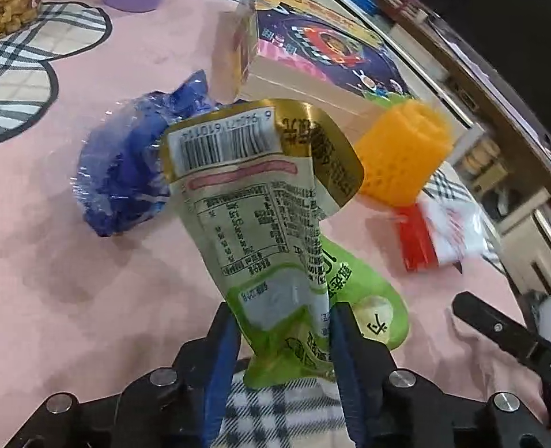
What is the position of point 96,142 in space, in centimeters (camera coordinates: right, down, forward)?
(-7.8, -3.6, 13.9)

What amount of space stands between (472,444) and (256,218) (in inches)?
3.16

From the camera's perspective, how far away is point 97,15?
0.249 metres

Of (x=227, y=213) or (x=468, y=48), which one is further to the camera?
(x=468, y=48)

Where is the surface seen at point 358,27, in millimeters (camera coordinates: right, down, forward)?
(99, -237, 373)

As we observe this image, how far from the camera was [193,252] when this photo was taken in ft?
0.577

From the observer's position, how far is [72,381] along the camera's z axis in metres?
0.116

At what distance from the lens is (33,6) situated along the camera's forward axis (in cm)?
19.7

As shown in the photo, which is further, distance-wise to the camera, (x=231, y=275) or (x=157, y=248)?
(x=157, y=248)

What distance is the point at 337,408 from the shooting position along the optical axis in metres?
0.161

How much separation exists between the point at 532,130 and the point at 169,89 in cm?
142.7

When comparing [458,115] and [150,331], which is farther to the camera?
[458,115]

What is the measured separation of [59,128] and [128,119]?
0.077m

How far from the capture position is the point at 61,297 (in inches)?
5.19

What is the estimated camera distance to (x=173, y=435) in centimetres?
6.2

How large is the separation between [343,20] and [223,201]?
0.367 metres

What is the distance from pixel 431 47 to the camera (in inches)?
47.74
